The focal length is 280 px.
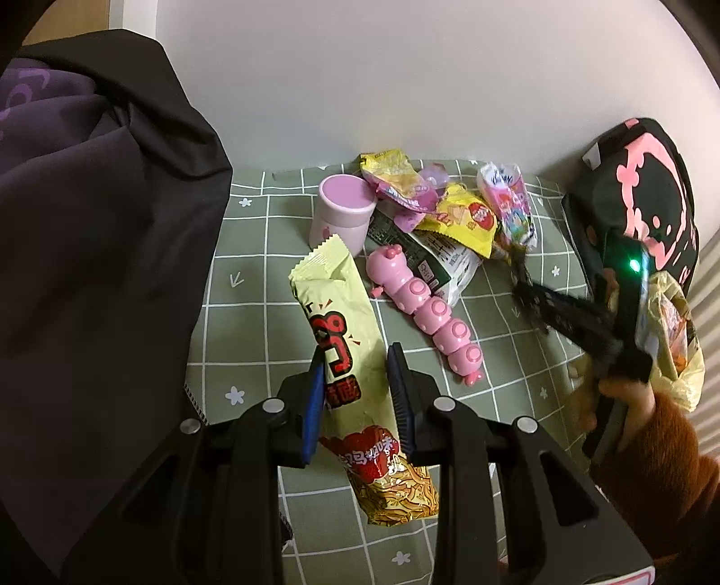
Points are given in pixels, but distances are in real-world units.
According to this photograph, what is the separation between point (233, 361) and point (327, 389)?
0.395 ft

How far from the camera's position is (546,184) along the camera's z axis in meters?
0.321

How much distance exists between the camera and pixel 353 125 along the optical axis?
257 mm

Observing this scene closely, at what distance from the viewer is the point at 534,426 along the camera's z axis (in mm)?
62

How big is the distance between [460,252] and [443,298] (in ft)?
0.189

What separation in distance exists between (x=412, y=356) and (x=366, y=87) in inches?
10.10

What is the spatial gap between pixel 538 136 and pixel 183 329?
0.446 m

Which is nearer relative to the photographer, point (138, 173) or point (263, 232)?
point (138, 173)

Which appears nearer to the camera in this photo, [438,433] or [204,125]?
[438,433]

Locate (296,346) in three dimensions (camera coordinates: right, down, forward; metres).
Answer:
(-0.047, 0.045, 0.209)

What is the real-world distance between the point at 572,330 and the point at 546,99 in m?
0.270

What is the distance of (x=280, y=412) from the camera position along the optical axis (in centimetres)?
7.3

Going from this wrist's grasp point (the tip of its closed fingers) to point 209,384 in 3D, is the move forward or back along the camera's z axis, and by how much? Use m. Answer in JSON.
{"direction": "forward", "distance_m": 0.046}

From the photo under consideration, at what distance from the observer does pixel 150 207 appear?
6.15 inches

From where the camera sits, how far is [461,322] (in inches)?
8.89

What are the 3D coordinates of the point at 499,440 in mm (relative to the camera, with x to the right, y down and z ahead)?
(42, 45, 64)

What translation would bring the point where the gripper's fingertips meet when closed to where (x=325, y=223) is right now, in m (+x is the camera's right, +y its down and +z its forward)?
(-0.026, -0.087, 0.091)

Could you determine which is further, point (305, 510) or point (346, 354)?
point (305, 510)

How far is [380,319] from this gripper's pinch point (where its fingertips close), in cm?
10.9

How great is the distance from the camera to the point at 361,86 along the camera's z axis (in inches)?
8.53

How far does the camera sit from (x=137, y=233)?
14.8 centimetres

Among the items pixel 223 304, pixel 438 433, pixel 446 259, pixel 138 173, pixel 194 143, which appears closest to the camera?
pixel 438 433

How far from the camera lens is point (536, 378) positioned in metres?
0.242

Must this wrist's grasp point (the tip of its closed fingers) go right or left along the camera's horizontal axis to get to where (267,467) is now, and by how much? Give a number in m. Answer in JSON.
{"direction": "left", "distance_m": 0.021}

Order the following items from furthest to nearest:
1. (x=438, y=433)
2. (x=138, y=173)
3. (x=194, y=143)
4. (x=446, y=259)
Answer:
(x=446, y=259)
(x=194, y=143)
(x=138, y=173)
(x=438, y=433)

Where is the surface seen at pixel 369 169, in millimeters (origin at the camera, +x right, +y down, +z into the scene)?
(13, -122, 265)

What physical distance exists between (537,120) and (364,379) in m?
0.361
